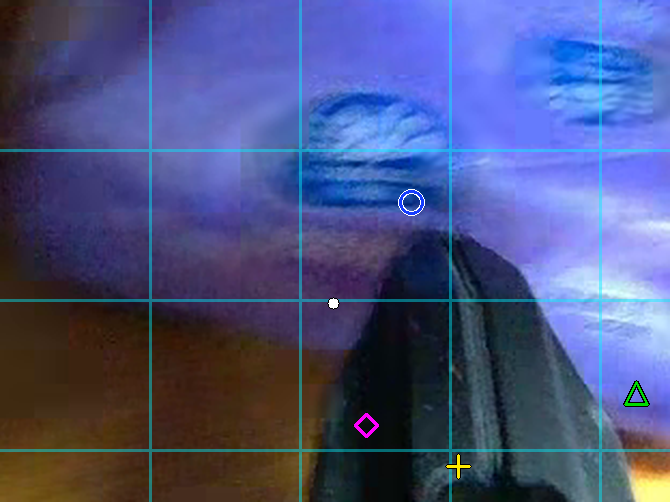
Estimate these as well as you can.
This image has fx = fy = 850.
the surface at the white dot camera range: 123 millimetres
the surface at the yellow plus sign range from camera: 69 millimetres
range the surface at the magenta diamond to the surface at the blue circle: 42 millimetres
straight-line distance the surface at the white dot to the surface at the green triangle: 47 millimetres
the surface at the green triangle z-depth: 126 millimetres
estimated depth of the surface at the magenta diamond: 79 millimetres
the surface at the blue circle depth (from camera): 113 millimetres
